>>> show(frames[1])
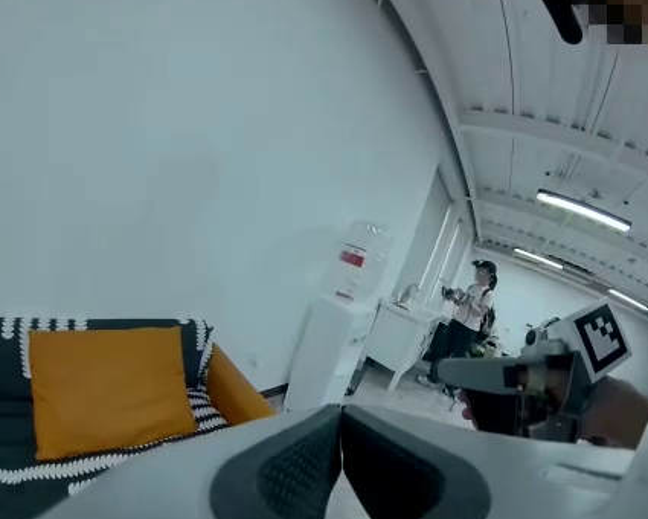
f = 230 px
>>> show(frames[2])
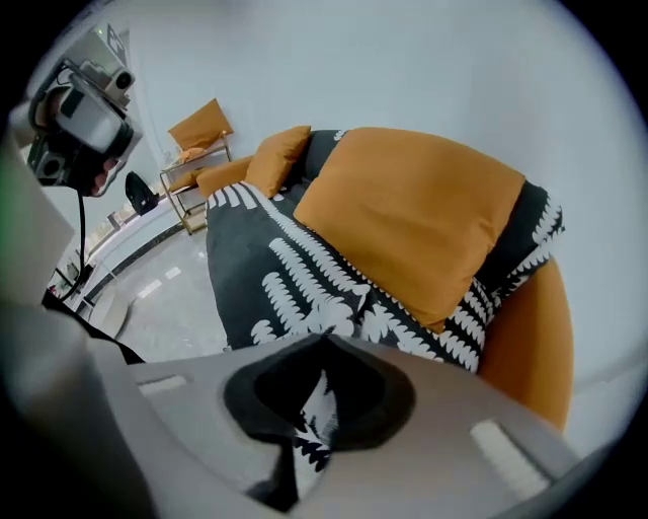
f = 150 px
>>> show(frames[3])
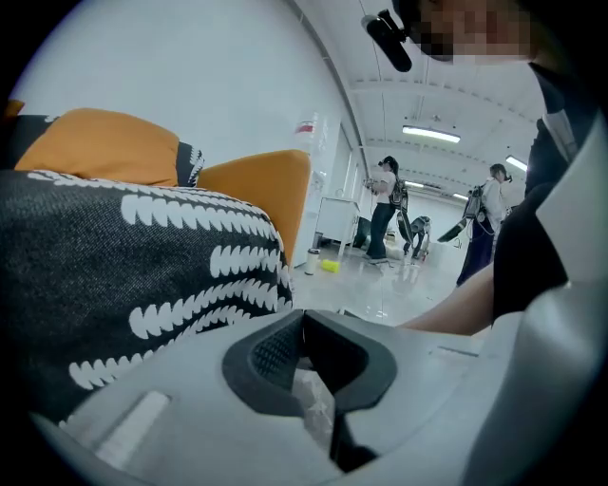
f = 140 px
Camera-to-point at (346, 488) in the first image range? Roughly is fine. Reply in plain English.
Looks like 811 millimeters.
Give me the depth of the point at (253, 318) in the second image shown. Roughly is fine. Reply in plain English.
Close to 305 millimeters.
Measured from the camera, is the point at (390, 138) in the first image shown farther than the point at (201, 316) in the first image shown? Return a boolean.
True
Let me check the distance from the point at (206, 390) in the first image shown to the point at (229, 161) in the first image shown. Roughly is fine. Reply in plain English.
1002 millimeters or so.
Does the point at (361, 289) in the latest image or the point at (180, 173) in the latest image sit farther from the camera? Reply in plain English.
The point at (361, 289) in the latest image is deeper.
